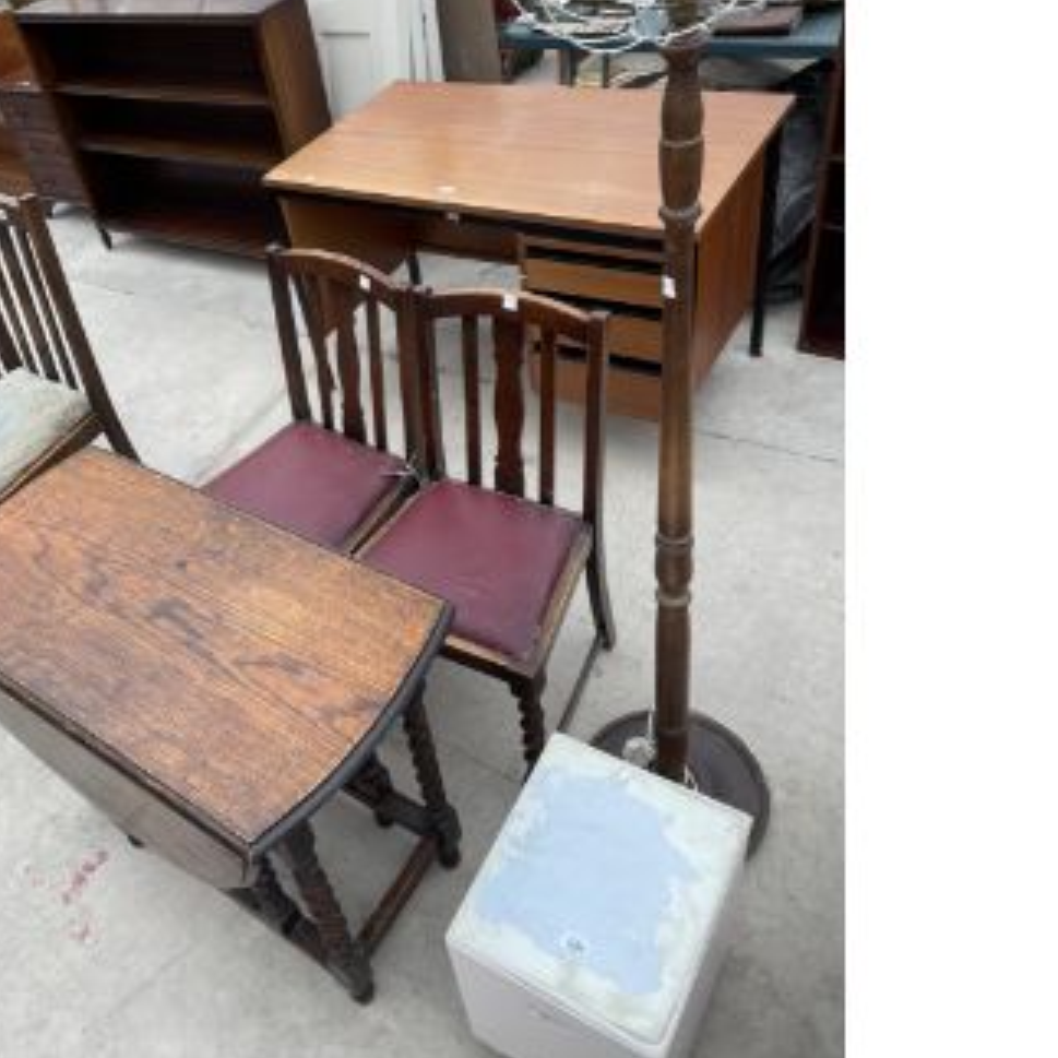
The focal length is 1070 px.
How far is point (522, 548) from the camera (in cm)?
181.0
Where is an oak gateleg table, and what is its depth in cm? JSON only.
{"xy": [198, 686], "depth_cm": 138.5}
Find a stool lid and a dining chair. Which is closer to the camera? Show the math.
Stool lid: at (604, 889), depth ≈ 137.6 cm
Dining chair: at (499, 519), depth ≈ 187.1 cm
Compare the depths: 137.6 < 187.1
Closer: stool lid
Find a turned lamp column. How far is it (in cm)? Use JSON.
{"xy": [673, 535], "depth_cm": 141.6}
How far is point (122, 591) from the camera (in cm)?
153.2
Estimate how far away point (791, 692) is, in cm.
201.0
